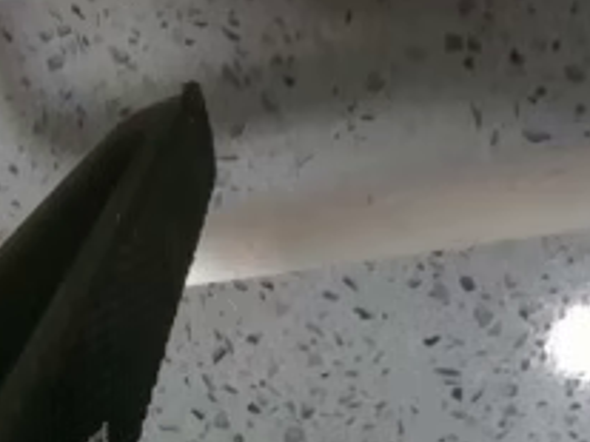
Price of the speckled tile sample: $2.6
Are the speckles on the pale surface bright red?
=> No, the speckles on the pale surface are grey and dark.
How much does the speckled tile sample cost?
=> The speckled tile sample costs $2.6.
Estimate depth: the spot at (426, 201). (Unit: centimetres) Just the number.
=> 12.8
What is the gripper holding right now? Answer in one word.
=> Nothing
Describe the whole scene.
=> A dark, pointed gripper finger reaches in from the left over a pale surface covered in grey and dark speckles. A smooth, lighter band runs across the middle, with shadow above it. A bright spot of light shines on the surface at the right.
